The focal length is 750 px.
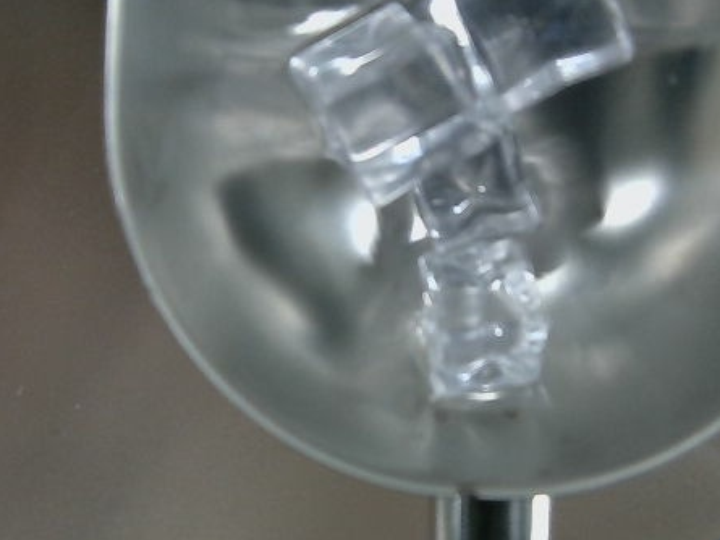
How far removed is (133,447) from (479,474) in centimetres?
26.7

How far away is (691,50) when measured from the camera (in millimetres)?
110

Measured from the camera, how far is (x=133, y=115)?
0.364 ft

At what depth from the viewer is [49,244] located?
0.28m

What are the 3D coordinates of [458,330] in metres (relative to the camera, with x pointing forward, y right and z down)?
(0.099, 0.013, 0.008)

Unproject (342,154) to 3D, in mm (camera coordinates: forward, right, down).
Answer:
(111, -3, -17)

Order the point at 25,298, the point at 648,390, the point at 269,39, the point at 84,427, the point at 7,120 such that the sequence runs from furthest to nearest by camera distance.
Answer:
1. the point at 84,427
2. the point at 25,298
3. the point at 7,120
4. the point at 269,39
5. the point at 648,390

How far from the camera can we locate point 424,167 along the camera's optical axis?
0.358ft

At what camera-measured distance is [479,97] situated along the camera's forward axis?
11.1 centimetres

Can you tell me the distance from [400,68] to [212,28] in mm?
29

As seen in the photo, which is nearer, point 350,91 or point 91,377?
point 350,91

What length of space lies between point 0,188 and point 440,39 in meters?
0.21

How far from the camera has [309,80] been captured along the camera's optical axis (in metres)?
0.11

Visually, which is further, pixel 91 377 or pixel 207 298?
pixel 91 377

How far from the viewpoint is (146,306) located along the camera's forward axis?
0.30 metres

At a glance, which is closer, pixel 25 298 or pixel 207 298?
pixel 207 298

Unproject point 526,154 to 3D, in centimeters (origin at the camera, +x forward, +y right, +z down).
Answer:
(11.2, 2.5, -1.8)

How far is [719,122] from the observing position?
10.9 cm

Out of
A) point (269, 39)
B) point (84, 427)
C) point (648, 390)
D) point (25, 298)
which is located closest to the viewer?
point (648, 390)

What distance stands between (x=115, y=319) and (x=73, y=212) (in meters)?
0.04

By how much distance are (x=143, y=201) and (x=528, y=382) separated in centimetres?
6.0

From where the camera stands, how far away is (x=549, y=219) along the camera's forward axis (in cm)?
10.9

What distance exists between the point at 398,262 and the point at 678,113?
0.159ft
